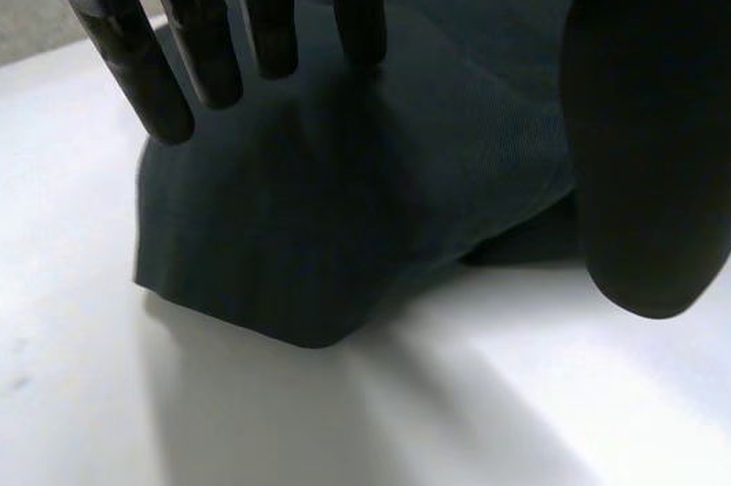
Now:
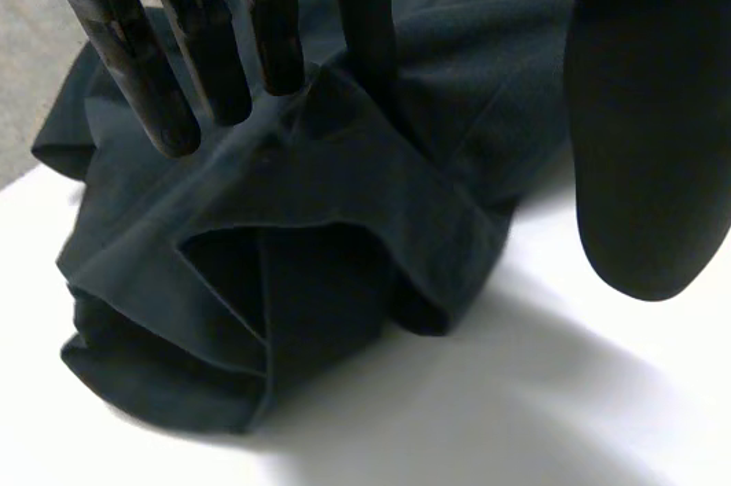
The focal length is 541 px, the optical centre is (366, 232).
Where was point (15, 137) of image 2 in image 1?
[60, 13]
